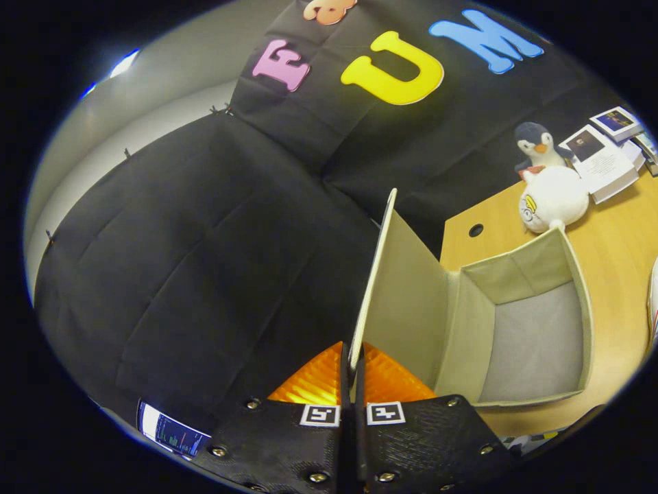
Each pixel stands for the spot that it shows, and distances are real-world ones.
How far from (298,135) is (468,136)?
2.345 ft

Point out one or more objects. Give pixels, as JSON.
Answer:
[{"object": "plush penguin", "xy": [547, 186]}, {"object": "tabletop", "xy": [620, 253]}, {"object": "storage box", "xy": [524, 328]}]

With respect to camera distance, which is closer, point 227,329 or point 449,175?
point 227,329

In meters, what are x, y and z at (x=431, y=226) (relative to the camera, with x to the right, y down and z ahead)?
(0.444, -0.105, 0.906)

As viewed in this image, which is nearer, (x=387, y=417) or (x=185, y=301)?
(x=387, y=417)

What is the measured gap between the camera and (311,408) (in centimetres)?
6.5

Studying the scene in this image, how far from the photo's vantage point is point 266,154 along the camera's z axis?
91.9 centimetres

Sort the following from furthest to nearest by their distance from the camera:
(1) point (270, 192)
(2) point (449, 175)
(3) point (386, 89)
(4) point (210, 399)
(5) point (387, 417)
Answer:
(1) point (270, 192) > (2) point (449, 175) > (3) point (386, 89) > (4) point (210, 399) > (5) point (387, 417)

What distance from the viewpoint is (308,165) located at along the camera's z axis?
1.01m

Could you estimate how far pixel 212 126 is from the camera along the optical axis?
85.8 cm

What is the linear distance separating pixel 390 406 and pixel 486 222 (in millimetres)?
734

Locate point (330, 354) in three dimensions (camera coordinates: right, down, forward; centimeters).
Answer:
(-0.1, 7.3, 12.1)

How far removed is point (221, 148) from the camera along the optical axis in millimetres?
839

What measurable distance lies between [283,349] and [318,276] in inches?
12.77

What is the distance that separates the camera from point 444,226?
0.86m

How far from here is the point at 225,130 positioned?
34.63 inches

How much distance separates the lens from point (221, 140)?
851mm

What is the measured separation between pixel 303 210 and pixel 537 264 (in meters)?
0.81
